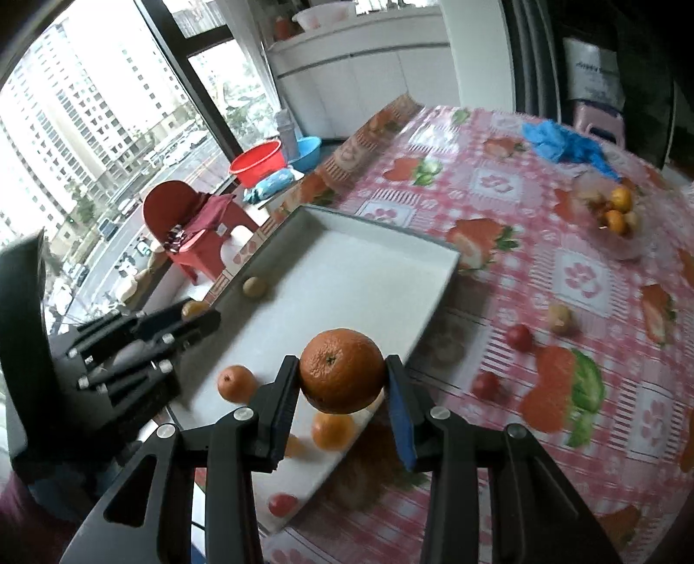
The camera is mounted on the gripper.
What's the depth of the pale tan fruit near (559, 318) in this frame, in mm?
168 mm
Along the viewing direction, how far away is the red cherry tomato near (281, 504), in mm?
162 mm
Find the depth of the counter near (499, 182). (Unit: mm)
300 mm
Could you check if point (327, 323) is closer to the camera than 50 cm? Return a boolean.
True
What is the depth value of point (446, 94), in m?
1.000 m
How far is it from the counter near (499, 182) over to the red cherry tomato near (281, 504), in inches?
17.5 in
